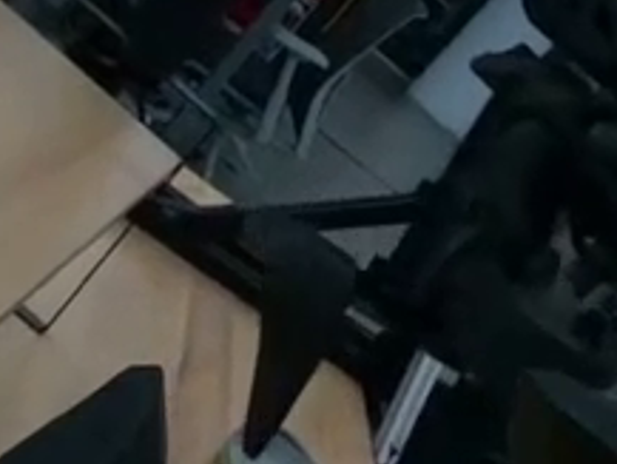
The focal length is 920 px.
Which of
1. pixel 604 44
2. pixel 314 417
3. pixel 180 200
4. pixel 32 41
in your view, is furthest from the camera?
pixel 180 200

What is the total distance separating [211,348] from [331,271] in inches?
14.21

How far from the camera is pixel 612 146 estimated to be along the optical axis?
1.203ft

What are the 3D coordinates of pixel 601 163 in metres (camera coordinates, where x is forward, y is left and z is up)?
(0.368, -0.115, 0.027)

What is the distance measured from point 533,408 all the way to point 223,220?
2.344ft

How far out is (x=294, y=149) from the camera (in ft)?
10.784

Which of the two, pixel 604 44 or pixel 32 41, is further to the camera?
pixel 32 41

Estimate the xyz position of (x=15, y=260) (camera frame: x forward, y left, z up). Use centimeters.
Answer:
(33.6, 10.9, -1.1)

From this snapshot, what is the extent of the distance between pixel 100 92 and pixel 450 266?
233 millimetres

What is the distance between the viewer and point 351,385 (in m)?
0.840

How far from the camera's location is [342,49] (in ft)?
10.615

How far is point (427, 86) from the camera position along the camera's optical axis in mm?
4275

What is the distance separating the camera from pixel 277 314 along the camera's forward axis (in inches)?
15.15

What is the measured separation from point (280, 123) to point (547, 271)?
2874mm

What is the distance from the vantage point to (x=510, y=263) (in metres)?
0.387

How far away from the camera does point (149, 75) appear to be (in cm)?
70.0

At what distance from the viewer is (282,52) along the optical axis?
3.112 meters

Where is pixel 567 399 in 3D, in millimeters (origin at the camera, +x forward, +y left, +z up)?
(95, -26, -17)

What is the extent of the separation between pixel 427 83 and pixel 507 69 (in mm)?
3931

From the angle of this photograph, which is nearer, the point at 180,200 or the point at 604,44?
the point at 604,44

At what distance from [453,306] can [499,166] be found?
6.2 centimetres

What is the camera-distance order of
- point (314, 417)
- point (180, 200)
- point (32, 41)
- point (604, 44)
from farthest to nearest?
point (180, 200) → point (314, 417) → point (32, 41) → point (604, 44)

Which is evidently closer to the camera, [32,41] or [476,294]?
[476,294]
